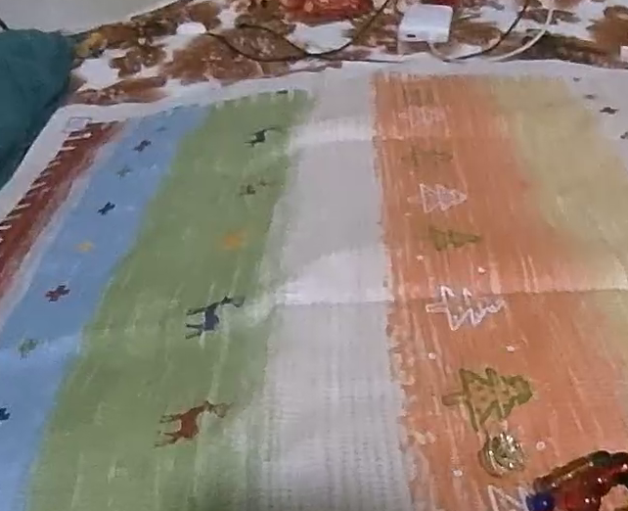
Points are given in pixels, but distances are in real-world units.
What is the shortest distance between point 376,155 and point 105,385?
0.949ft

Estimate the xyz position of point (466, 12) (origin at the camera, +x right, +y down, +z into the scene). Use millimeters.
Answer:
(202, -384, 862)

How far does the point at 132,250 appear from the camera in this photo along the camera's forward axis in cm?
43.4

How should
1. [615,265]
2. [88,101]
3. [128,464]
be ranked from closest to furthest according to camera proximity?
1. [128,464]
2. [615,265]
3. [88,101]

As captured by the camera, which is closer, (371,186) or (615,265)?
(615,265)

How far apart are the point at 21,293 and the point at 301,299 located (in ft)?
0.758

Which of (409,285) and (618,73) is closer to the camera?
(409,285)

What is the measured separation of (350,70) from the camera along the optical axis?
2.303 ft

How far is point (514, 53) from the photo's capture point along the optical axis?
723mm

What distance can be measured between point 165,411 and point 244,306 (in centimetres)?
8.4

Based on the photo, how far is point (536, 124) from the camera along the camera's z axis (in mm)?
535

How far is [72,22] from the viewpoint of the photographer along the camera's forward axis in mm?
1023

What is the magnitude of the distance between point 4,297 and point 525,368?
377mm

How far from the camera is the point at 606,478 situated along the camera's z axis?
206 millimetres

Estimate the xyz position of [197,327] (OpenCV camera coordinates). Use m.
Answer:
(-0.068, 0.038, 0.342)

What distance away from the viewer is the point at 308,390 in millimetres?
286

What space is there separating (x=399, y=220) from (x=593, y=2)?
67.1 cm

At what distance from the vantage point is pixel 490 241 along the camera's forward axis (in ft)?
1.237

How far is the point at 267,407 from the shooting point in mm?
280

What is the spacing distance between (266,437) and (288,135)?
0.351 m

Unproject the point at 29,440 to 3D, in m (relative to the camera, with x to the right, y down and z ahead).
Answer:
(-0.160, 0.084, 0.292)

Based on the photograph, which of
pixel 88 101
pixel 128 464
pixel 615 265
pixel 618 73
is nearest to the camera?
pixel 128 464

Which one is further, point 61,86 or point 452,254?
point 61,86
